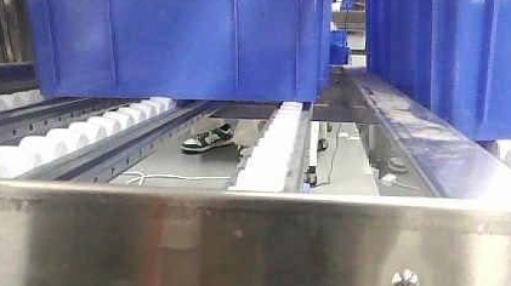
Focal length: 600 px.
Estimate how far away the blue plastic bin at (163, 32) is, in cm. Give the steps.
True size ≈ 32.1 cm
Endpoints: (33, 32), (327, 32)
Apparent size = 327 - 33 = 294 px
Distance = focal length × true size / apparent size = 600 × 32.1 / 294 = 65.5 cm
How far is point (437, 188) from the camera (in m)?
0.26
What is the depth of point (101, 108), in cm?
67.0
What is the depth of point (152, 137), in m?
0.56
